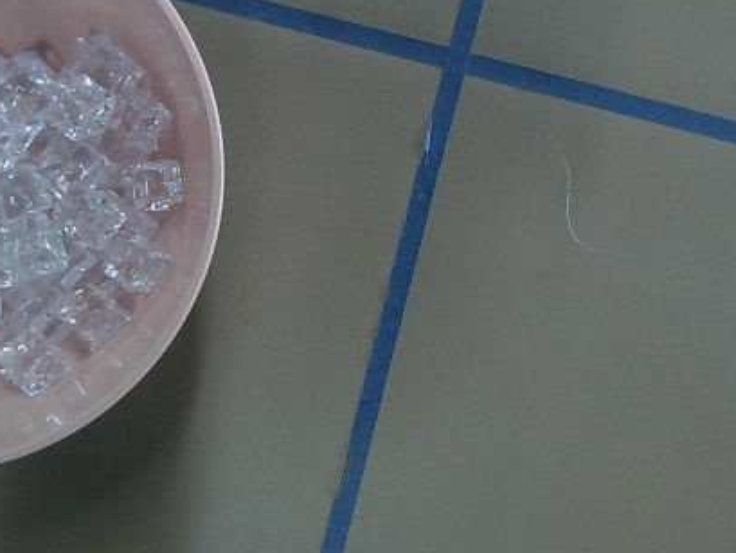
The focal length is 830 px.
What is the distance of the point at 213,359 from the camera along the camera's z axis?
1.228 ft

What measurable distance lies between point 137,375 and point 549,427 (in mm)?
197

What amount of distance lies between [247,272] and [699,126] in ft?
0.713

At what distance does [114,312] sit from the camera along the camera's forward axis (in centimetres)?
33.6

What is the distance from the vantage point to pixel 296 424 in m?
0.378

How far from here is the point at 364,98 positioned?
1.233ft

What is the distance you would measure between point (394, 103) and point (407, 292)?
8.6cm

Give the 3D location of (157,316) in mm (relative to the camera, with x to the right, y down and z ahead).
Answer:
(-79, 15, 308)

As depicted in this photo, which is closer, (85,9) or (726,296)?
(85,9)

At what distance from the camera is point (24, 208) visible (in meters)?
0.318

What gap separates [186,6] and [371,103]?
0.311 ft

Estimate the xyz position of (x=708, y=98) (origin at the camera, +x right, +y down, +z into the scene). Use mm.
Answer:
(156, -82, 388)

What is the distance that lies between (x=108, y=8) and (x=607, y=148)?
0.743 ft

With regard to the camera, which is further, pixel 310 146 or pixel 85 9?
pixel 310 146

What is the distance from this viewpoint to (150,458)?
374 millimetres

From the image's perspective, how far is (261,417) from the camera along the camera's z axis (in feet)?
1.237

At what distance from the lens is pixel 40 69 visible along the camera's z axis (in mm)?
329

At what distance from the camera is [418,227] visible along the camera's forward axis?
38.0 cm

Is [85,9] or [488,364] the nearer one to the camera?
[85,9]

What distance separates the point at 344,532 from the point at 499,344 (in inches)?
4.33

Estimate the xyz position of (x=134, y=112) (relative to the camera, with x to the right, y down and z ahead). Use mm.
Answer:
(-96, -67, 334)
